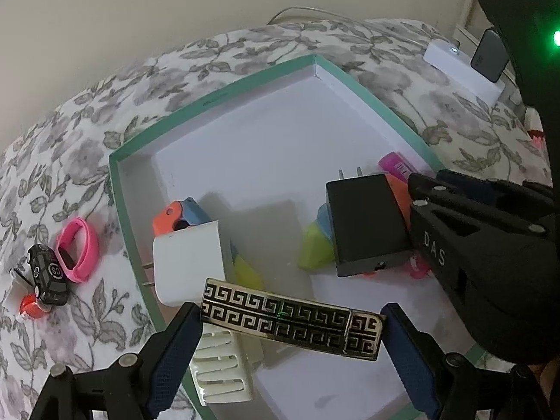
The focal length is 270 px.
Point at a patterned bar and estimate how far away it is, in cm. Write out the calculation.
Pixel: (292, 321)
Edge pixels: (287, 344), (296, 299)
Size in the image = √((296 − 287)² + (344 − 299)²) = 46 px
Real size ≈ 1.9 cm
Depth = focal length × real size / size in the image = 270 × 1.9 / 46 = 11.2 cm
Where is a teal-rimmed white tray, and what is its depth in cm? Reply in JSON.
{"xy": [220, 92], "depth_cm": 21.7}
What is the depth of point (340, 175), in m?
0.203
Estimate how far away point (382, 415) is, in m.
0.140
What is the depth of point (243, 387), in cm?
11.5
